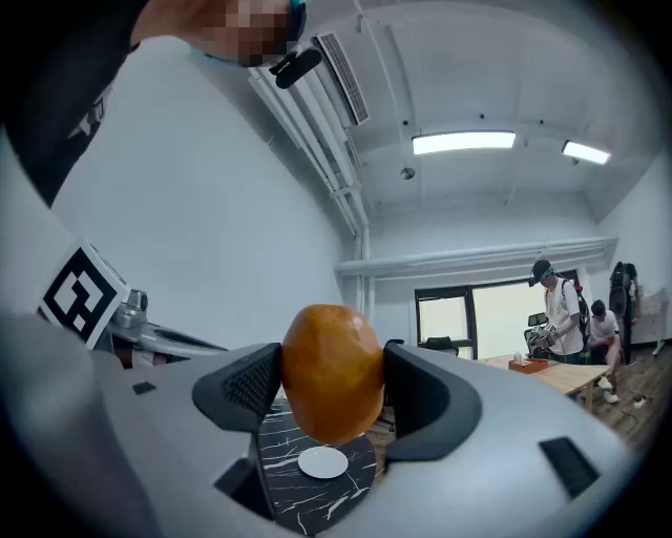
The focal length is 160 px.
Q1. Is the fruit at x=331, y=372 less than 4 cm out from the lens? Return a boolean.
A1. False

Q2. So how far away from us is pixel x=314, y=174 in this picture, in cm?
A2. 198 cm

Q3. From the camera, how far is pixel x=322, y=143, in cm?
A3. 136 cm

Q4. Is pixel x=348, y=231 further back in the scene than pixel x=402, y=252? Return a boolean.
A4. True

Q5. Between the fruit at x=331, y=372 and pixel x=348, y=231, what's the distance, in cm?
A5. 289 cm

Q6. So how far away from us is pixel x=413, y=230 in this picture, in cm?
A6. 237 cm

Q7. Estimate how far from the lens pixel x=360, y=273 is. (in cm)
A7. 231 cm

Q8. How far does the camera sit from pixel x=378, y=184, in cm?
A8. 235 cm

